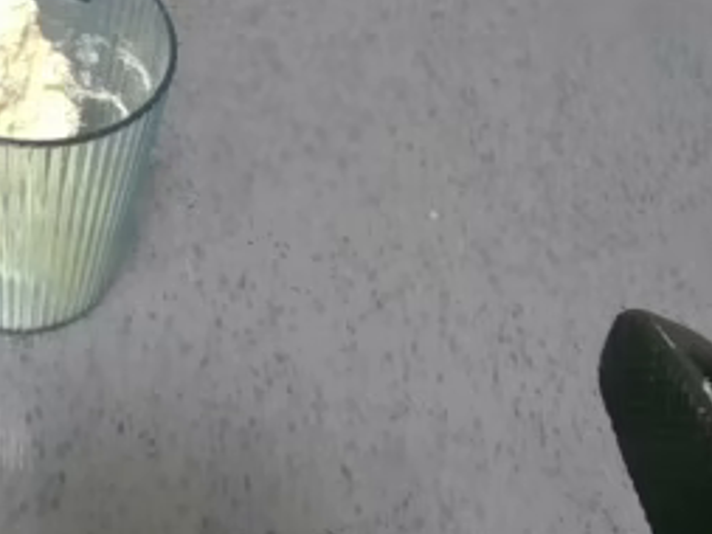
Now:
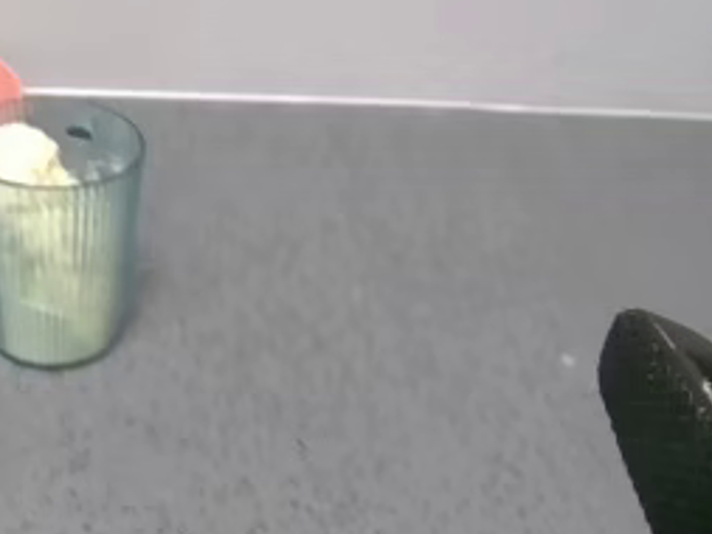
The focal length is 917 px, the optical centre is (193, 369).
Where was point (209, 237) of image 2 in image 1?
[240, 105]
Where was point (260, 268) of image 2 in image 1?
[307, 165]
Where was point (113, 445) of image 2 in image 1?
[100, 467]
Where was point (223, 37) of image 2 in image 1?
out of view
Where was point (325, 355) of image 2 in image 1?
[386, 321]
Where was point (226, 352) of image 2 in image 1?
[256, 310]
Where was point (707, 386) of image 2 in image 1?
on the gripper
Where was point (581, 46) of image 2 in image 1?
out of view
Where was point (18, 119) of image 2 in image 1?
out of view
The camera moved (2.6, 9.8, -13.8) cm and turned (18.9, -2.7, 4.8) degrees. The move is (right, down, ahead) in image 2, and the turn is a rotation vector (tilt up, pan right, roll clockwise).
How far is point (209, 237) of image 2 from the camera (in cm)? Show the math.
Match in image 1: (240, 105)
Lens distortion: small
With the camera's turn undone = (240, 105) rotated by (-18.9, 2.7, -4.8) degrees = (272, 409)
Shift in y = 409 - 237 = 172 px
Pixels from centre = 409 - 369 = 40 px
Depth = (focal length * move down - pixels from centre * move ahead) / shift = (917 * 9.8 - 40 * (-13.8)) / 172 = (8986.6 - (-552)) / 172 = 9538.6 / 172 = 55.5 cm
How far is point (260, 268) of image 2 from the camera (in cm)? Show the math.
Match in image 1: (307, 165)
Lens distortion: small
With the camera's turn undone = (307, 165) rotated by (-18.9, 2.7, -4.8) degrees = (344, 460)
Shift in y = 460 - 268 = 192 px
Pixels from centre = 460 - 369 = 91 px
Depth = (focal length * move down - pixels from centre * move ahead) / shift = (917 * 9.8 - 91 * (-13.8)) / 192 = (8986.6 - (-1255.8)) / 192 = 10242.4 / 192 = 53.3 cm
